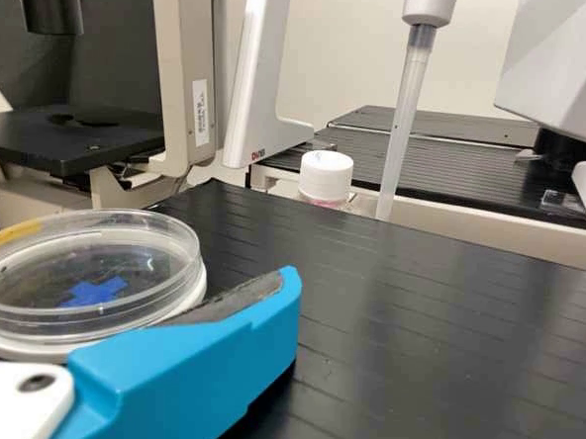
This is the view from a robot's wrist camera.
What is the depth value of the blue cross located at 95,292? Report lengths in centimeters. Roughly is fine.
roughly 18 centimeters
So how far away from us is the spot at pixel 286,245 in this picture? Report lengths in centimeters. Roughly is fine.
roughly 27 centimeters
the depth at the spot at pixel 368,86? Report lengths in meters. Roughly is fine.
roughly 1.11 meters
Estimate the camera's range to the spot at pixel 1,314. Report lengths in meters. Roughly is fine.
roughly 0.15 meters
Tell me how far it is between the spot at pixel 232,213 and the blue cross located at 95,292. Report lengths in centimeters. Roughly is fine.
roughly 14 centimeters
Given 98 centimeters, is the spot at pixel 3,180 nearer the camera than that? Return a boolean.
true
